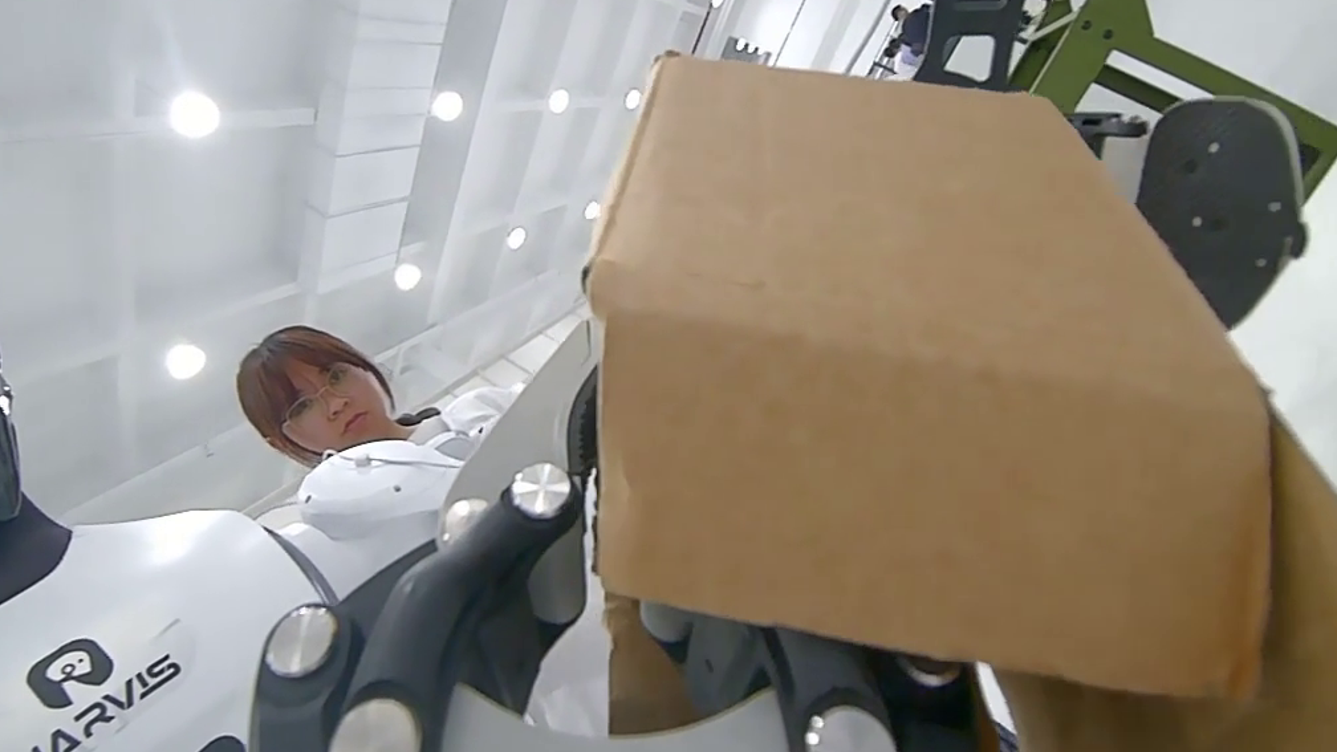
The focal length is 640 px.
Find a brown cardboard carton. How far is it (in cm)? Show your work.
Location: (917, 391)
Edge pixels: (604, 339), (1265, 415)
Size in the image = √((1265 - 604)² + (415 - 339)²) = 665 px
Real size ≈ 6.5 cm
Depth = focal length · real size / size in the image = 640 · 6.5 / 665 = 6.3 cm
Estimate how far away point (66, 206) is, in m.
3.04
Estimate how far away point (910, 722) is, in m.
0.07
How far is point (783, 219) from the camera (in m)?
0.07
